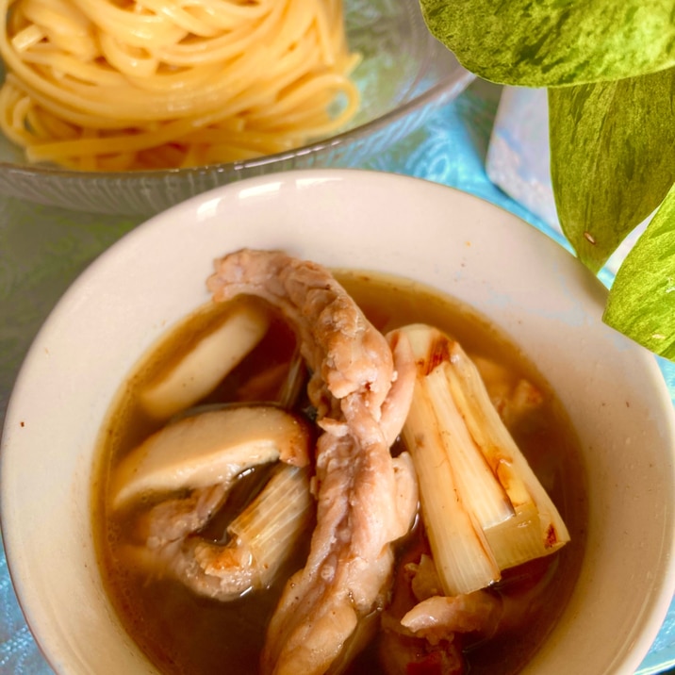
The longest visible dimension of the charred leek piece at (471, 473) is 4.5 cm.
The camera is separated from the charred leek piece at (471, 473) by 18.5 cm.
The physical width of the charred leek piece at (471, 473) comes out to 1.8 cm.
